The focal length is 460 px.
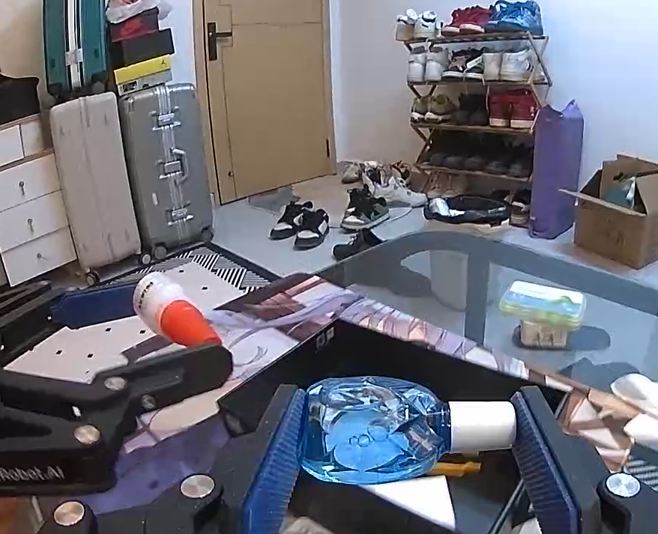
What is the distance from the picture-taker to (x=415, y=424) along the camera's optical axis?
10.3 centimetres

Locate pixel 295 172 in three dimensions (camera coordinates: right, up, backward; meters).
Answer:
(-0.222, 0.601, -2.909)

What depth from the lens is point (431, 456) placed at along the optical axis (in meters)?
0.10

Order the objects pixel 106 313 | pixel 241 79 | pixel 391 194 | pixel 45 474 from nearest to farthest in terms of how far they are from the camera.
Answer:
pixel 45 474
pixel 106 313
pixel 391 194
pixel 241 79

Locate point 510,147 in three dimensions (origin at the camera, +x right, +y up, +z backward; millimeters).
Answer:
(816, 560, -1942)

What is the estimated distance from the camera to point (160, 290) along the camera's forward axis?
0.21m

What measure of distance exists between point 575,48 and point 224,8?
1.84 metres

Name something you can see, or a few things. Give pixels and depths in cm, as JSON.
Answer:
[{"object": "white cap", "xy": [483, 427], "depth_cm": 10.2}]

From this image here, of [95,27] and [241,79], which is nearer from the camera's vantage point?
[95,27]

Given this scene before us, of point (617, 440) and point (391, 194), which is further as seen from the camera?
point (391, 194)

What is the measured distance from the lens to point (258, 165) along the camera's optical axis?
2.73 metres

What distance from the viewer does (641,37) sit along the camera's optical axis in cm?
139.3

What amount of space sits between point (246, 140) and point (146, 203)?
95.5cm

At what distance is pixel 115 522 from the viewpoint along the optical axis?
0.220 ft

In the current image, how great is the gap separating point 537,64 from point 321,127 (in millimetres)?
1552

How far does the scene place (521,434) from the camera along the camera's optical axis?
3.78 inches

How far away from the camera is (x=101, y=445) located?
110mm

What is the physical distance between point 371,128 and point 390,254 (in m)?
2.34
